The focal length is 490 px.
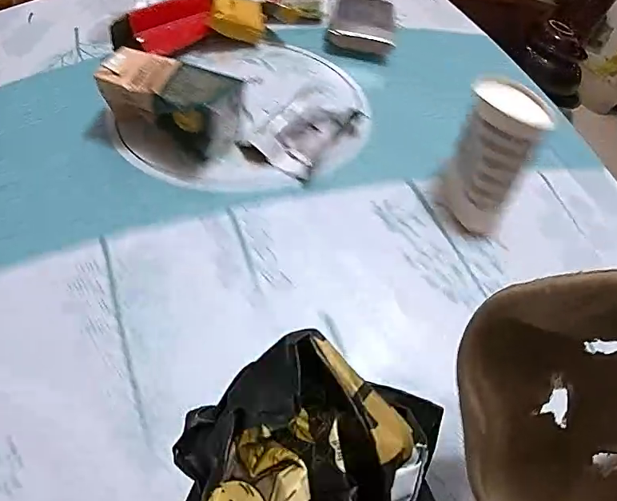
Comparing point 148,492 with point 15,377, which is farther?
point 15,377

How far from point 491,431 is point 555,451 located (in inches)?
1.02

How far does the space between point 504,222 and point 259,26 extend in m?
0.272

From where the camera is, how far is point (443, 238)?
0.316m

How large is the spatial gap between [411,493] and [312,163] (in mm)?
278

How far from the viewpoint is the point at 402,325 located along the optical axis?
0.272 m

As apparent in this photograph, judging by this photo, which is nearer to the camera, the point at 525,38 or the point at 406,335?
the point at 406,335

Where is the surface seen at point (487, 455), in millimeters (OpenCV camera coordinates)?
(68, 74, 164)

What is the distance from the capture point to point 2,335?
0.783 ft

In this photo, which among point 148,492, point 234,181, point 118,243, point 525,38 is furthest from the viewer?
point 525,38

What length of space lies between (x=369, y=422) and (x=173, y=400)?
0.169 meters

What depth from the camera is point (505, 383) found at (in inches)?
6.52

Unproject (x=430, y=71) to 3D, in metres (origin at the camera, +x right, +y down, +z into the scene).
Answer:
(0.115, -0.178, 0.447)

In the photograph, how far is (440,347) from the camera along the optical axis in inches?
10.48

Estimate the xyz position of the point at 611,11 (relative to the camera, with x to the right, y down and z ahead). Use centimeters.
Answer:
(128.6, -114.5, 168.6)

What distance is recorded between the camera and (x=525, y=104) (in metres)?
0.284

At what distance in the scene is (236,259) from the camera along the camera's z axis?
0.285m

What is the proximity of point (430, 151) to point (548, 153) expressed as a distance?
124 mm

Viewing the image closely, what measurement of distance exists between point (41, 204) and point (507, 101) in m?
0.303

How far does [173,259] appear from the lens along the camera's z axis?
0.921 ft

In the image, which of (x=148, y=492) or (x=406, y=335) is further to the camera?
(x=406, y=335)

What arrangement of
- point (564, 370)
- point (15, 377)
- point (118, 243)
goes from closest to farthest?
1. point (564, 370)
2. point (15, 377)
3. point (118, 243)

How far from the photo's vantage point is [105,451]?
0.210 metres
